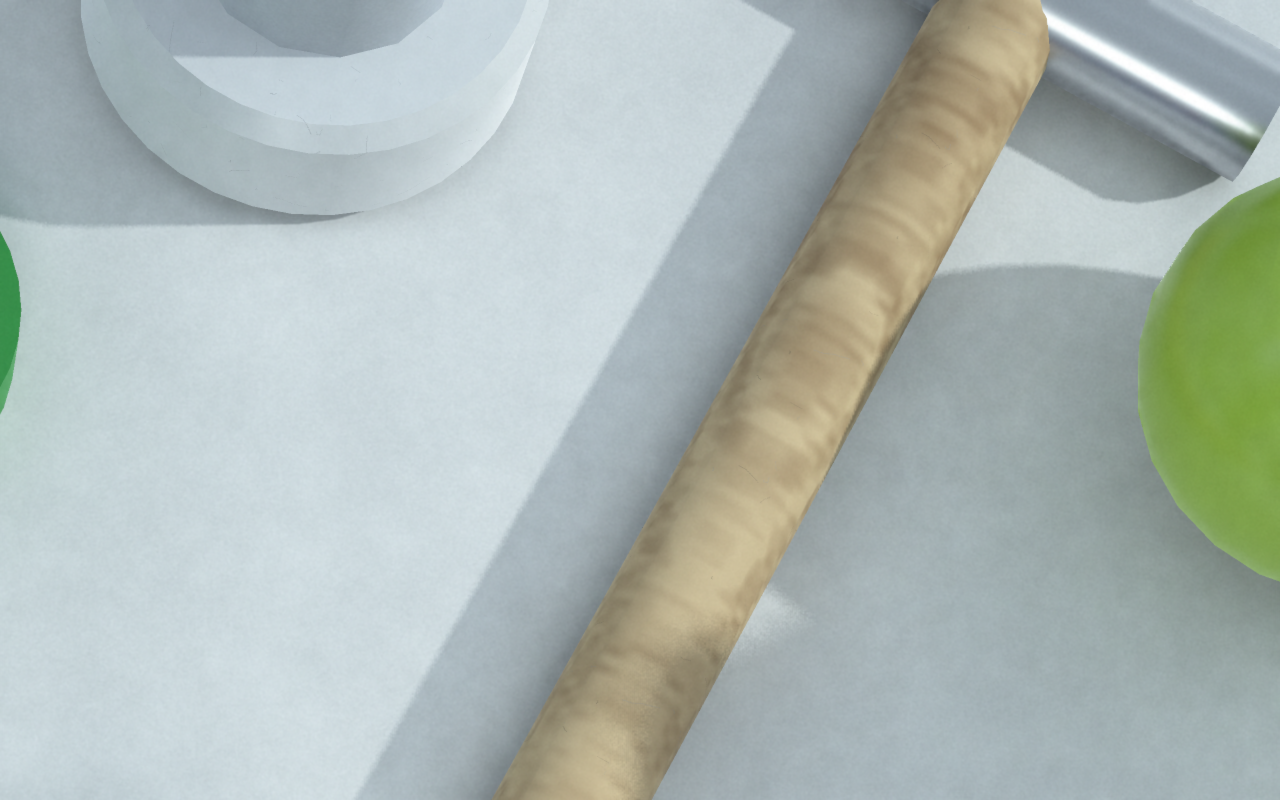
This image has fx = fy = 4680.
Could you check if the surface at (850, 271) is closer to the camera than 600 mm? (yes/no) Answer: no
Say the depth of the surface at (711, 615). Answer: about 839 mm
Give me the range from the camera to the surface at (960, 211). Answer: about 884 mm
Give the depth of the surface at (725, 525) relative to the camera. Answer: about 844 mm
What is the depth value of the surface at (1210, 61)? Answer: about 898 mm
The surface at (633, 637) is how far from the surface at (1210, 61)? Answer: about 167 mm
What distance is the surface at (633, 637) from the camera at? Answer: about 834 mm
Does the gap between the lens and the surface at (311, 109) exceed 480 mm? (yes/no) Answer: yes
